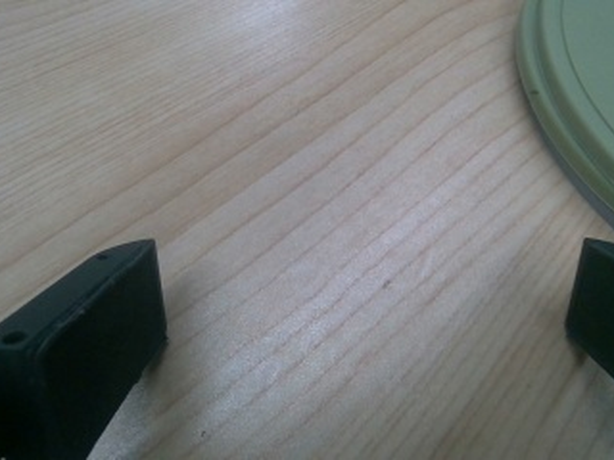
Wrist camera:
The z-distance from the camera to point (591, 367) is 9 cm.
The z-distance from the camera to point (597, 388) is 9 cm.
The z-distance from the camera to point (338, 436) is 8 cm.
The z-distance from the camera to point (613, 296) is 7 cm.
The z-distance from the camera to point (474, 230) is 10 cm.
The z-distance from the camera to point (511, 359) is 9 cm.
